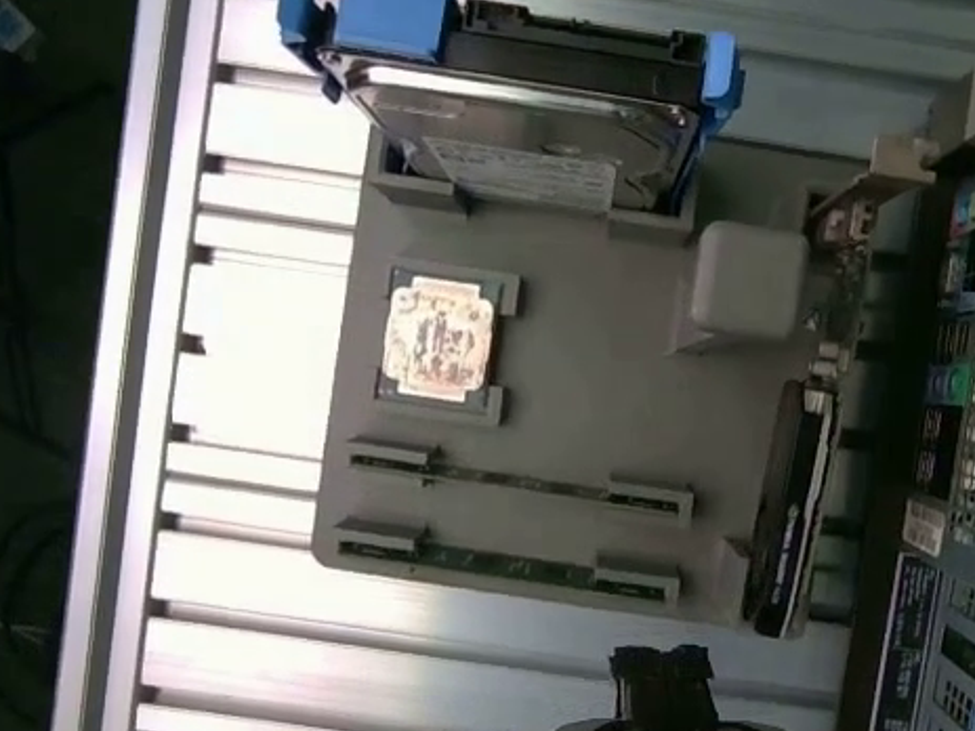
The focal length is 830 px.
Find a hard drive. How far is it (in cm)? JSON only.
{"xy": [509, 103], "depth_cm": 21.4}
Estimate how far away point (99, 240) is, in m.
1.138
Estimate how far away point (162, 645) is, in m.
0.370
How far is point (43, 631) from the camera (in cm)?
121.7
